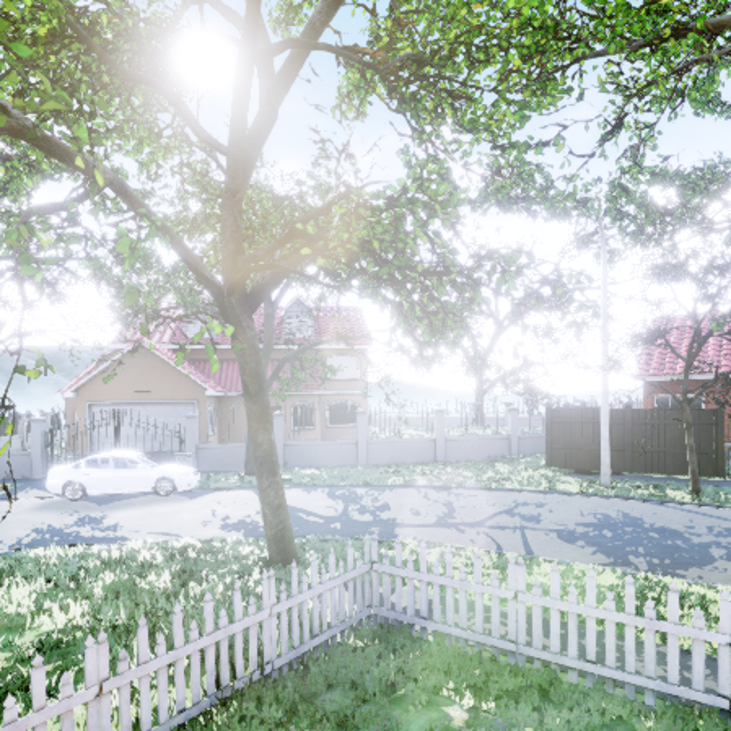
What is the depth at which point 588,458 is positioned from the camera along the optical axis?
1950 centimetres

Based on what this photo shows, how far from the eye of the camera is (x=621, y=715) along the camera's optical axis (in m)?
4.39

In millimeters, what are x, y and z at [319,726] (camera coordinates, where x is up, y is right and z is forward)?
(-3221, -403, 4346)

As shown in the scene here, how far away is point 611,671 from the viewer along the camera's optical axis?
478cm

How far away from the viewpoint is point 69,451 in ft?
104

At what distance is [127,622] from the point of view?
6985mm

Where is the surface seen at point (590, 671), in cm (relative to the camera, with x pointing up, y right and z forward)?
(-314, 230, 490)

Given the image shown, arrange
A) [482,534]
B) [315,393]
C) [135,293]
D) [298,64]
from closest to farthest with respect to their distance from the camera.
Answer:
[135,293], [298,64], [482,534], [315,393]

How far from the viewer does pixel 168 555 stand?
9.62 metres

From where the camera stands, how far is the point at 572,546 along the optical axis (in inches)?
402

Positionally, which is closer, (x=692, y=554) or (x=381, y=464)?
(x=692, y=554)

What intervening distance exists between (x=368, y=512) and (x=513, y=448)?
1253cm

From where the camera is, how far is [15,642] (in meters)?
6.28

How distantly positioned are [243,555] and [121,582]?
7.50ft

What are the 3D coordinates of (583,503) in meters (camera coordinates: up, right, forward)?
(-4.03, 6.28, 14.28)

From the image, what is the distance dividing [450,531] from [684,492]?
27.8ft

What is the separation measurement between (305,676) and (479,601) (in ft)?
6.82

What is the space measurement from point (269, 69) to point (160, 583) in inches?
353

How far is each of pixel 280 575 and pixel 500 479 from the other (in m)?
11.7

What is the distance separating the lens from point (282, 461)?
23.0m

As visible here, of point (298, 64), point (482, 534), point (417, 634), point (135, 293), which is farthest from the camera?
point (482, 534)

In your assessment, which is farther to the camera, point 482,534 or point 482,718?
point 482,534

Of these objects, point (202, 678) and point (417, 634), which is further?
point (417, 634)
